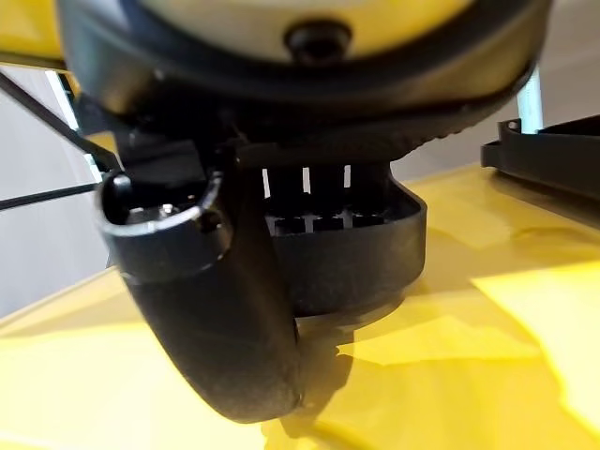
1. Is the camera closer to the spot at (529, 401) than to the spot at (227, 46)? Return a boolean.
False
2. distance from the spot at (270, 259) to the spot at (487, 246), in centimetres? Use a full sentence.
distance from the spot at (270, 259) to the spot at (487, 246) is roughly 15.6 centimetres
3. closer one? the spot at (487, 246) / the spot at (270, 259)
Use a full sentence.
Between the spot at (487, 246) and the spot at (270, 259), the lens is nearest to the spot at (270, 259).
